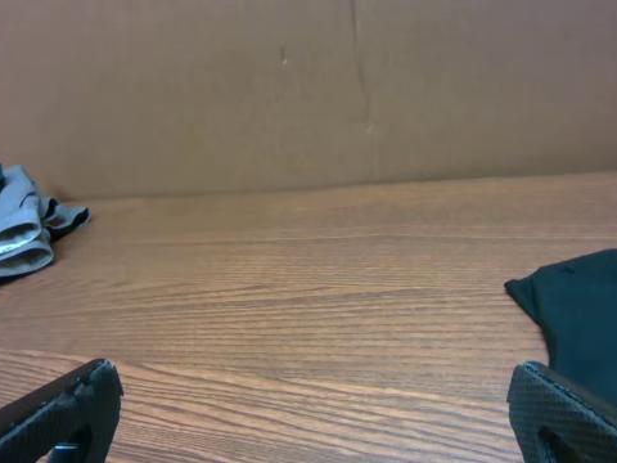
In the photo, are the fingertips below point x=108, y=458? no
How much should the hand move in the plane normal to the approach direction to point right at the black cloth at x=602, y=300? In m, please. 0.226 meters right and 0.115 meters down
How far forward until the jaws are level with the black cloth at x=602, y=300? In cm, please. about 20.3 centimeters
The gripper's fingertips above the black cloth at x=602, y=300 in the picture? no
